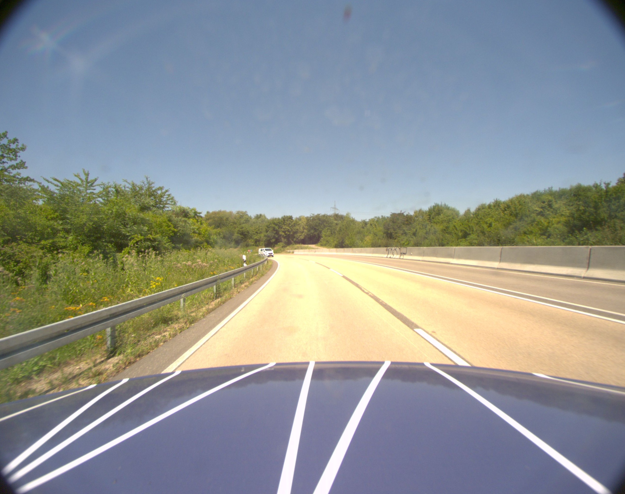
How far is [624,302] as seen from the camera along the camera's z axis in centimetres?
540

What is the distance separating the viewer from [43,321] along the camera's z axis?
4.05m

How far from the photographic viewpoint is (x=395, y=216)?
50455 millimetres

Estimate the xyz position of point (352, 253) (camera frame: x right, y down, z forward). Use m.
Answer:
(6.47, 1.13, 35.78)

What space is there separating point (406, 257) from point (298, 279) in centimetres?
1338

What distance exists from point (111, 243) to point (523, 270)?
2198 cm

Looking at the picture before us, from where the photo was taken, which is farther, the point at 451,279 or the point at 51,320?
the point at 451,279

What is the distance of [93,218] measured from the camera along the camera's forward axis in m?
12.0

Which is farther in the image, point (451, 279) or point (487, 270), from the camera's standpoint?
point (487, 270)

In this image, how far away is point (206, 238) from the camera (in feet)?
91.6

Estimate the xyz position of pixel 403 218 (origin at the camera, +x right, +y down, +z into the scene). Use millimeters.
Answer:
(20428, -6327, 49737)

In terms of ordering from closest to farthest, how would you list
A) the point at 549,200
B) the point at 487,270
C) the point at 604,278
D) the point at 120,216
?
1. the point at 604,278
2. the point at 487,270
3. the point at 120,216
4. the point at 549,200

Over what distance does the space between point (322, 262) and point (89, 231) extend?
1747 cm

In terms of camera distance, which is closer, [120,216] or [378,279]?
[378,279]

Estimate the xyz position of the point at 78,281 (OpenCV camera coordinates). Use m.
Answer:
(-5.89, 0.89, 5.63)

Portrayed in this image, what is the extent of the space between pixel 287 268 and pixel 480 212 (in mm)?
40657

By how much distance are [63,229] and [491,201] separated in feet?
194

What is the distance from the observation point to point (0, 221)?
30.5 ft

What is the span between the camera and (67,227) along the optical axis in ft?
40.1

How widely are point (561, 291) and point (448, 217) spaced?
5094 centimetres

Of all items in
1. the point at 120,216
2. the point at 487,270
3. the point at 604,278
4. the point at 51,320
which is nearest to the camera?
the point at 51,320

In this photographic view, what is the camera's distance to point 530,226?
2839 cm

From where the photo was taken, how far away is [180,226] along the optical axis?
19.0m
